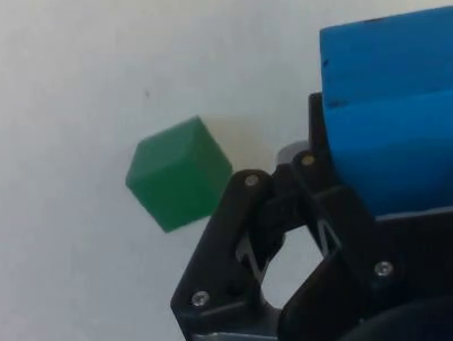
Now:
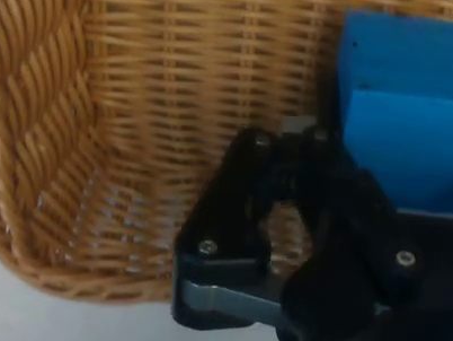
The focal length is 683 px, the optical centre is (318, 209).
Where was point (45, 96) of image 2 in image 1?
out of view
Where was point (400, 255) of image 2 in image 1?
moved
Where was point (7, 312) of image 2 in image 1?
out of view
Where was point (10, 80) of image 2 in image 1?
out of view
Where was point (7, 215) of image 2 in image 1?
out of view
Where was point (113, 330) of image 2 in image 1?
out of view
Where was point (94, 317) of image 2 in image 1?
out of view
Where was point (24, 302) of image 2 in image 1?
out of view
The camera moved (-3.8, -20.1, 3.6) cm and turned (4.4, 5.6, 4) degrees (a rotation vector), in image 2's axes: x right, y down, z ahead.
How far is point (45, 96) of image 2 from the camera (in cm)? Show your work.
In image 1: out of view, so can't triangulate
Estimated depth ≈ 24.2 cm
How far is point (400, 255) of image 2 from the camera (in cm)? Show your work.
In image 1: it moved, so can't triangulate
Estimated depth ≈ 14.2 cm
